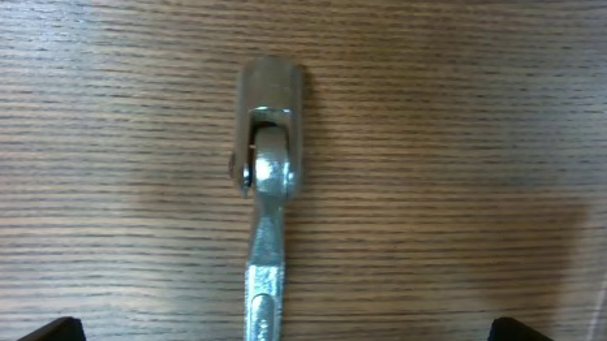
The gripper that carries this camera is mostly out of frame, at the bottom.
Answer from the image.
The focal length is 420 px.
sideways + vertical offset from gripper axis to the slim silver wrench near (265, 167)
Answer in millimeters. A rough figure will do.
5 left / 35 up
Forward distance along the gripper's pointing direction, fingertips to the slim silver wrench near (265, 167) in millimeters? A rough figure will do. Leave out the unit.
15
